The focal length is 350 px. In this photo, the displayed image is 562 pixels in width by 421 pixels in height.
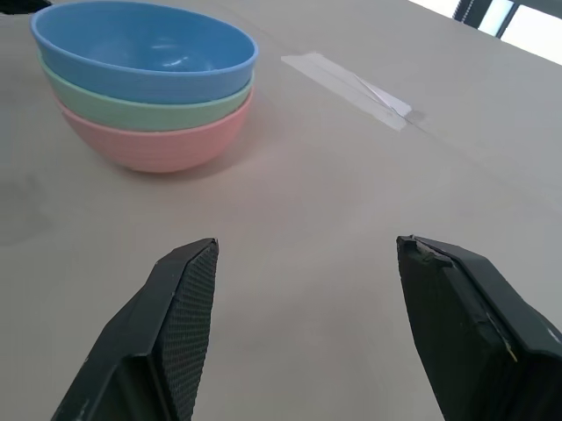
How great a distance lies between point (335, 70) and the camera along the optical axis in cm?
42.2

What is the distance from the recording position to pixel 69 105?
0.649 feet

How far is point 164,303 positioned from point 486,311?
2.32 inches

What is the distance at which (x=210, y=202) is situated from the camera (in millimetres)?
243

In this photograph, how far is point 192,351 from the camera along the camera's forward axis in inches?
2.89

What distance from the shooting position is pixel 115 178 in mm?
243

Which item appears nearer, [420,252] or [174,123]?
[420,252]

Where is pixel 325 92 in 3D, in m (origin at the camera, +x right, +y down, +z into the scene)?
(0.055, -0.131, 0.381)

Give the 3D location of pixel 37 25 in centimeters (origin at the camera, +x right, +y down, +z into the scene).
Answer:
(-13.8, -10.8, 19.9)

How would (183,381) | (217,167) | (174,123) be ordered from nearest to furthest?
(183,381) < (174,123) < (217,167)

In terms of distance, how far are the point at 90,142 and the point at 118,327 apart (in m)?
0.183

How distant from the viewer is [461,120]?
38.4cm

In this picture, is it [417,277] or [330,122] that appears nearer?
[417,277]

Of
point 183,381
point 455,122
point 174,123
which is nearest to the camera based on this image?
point 183,381

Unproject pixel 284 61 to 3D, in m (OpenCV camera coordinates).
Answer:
(0.011, -0.181, 0.417)

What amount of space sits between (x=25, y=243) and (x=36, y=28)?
123 mm

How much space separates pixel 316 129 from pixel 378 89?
131 mm

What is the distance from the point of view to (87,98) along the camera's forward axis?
0.614 ft

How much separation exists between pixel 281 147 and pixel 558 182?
10.57 inches

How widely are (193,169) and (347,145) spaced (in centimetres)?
14.3

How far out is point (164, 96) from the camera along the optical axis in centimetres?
18.7

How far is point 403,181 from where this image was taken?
294 mm

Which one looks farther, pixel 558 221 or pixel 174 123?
pixel 558 221
